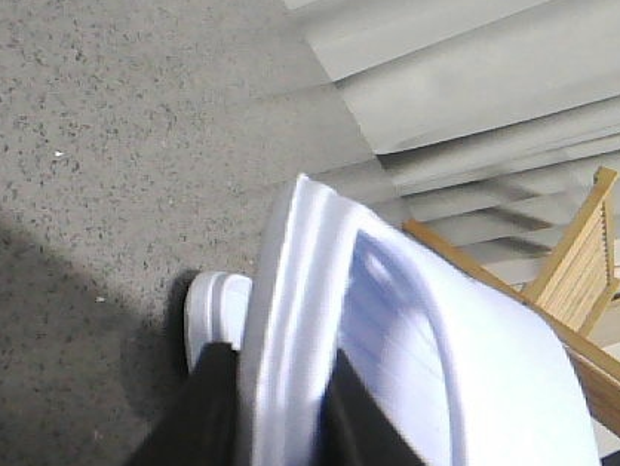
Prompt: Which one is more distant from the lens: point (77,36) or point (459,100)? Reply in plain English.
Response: Farther: point (459,100)

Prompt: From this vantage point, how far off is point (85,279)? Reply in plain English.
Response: It's 11.6 inches away.

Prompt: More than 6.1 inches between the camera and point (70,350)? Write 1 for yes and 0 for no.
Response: 1

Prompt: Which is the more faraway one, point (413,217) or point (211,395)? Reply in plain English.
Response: Point (413,217), I'd say.

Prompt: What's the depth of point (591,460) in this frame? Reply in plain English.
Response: It's 6.4 inches away.

